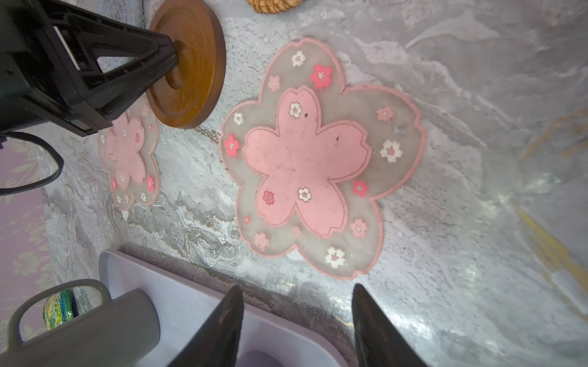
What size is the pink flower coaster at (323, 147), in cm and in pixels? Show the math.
Physical size ≈ 13.0 cm
Opposite edges: (272, 256), (345, 87)
Size in the image = √((345 - 272)² + (256 - 87)²) = 184 px
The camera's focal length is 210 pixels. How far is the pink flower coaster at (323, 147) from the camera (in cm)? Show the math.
Depth = focal length · physical size / size in the image = 210 · 13.0 / 184 = 14.8 cm
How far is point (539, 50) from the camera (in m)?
0.09
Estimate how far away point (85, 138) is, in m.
0.33
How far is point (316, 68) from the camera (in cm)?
13.8
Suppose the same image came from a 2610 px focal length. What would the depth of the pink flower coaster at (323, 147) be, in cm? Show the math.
Depth = focal length · physical size / size in the image = 2610 · 13.0 / 184 = 184.4 cm
